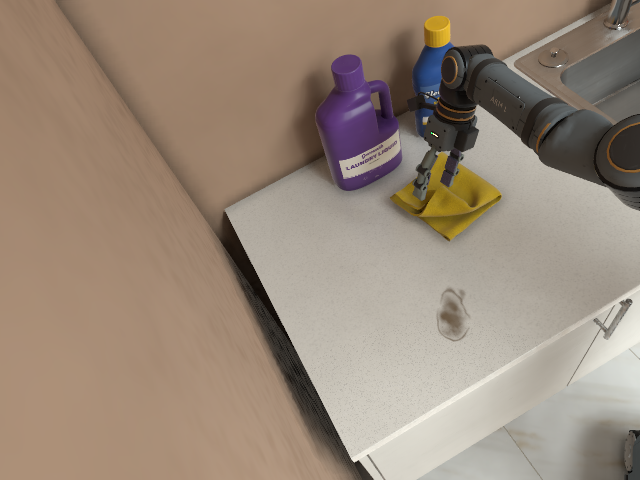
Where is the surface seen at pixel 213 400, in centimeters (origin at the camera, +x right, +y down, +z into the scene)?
(-8.6, 13.0, 40.5)

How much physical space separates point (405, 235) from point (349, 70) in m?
0.341

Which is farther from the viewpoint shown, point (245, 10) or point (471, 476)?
point (471, 476)

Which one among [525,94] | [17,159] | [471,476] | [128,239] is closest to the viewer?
[17,159]

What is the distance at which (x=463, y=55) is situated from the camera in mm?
750

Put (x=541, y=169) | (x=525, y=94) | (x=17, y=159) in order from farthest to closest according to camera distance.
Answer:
(x=541, y=169) > (x=525, y=94) > (x=17, y=159)

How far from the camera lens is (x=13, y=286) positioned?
205 millimetres

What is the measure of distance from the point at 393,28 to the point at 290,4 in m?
0.245

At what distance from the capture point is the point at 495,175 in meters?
1.050

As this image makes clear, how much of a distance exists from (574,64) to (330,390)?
3.097ft

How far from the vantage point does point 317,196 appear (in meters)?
1.124

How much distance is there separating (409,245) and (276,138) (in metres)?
0.370

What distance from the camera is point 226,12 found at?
847mm

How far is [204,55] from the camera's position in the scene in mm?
882

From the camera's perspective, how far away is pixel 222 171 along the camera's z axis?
108.5 cm

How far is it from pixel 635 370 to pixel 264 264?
1329 millimetres

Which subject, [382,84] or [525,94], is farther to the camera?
[382,84]

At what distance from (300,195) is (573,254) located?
1.868ft

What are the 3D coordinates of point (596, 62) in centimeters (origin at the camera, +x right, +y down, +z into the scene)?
(66.9, -43.0, 120.9)

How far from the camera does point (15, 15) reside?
452 millimetres

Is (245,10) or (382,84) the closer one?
(245,10)

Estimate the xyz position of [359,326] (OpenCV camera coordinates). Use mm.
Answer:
(73, 161, 927)

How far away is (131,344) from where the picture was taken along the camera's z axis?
0.974 ft
